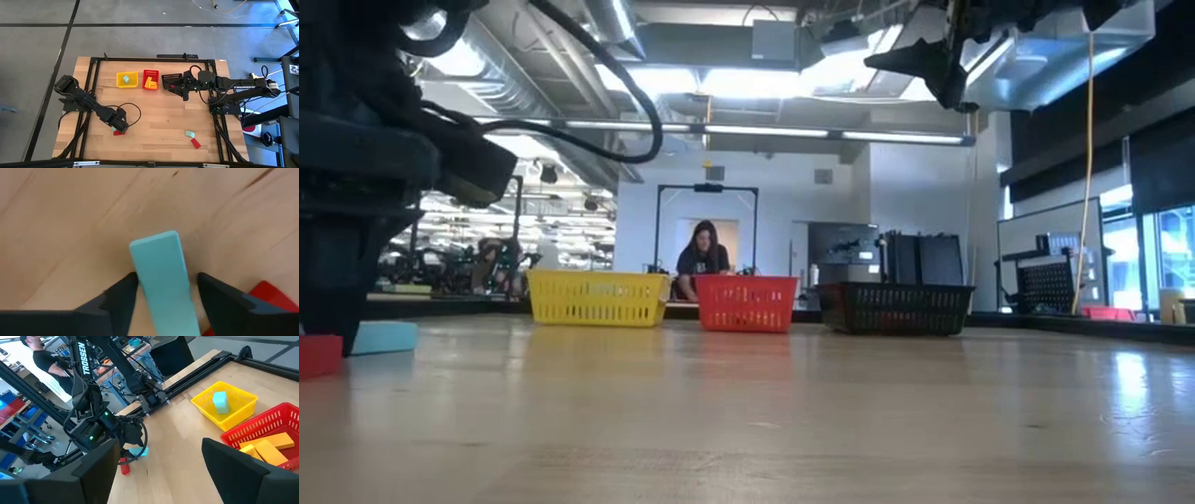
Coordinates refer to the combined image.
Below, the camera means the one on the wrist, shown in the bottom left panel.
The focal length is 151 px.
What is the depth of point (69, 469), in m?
0.062
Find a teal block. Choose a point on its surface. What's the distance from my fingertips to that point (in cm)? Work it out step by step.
Where the fingertips would meet: pixel (163, 445), depth: about 10.9 cm
Teal block: pixel (220, 402), depth: about 42.0 cm
Forward = object depth - fingertip depth = 42.0 - 10.9 = 31.1 cm
Right of the fingertips: about 18.9 cm
Down from the fingertips: about -6.6 cm
Total distance = sqrt(forward^2 + right^2 + down^2) = sqrt(31.1^2 + 18.9^2 + (-6.6)^2) = 37.0 cm
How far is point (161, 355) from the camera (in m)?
2.528
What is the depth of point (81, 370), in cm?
38.1
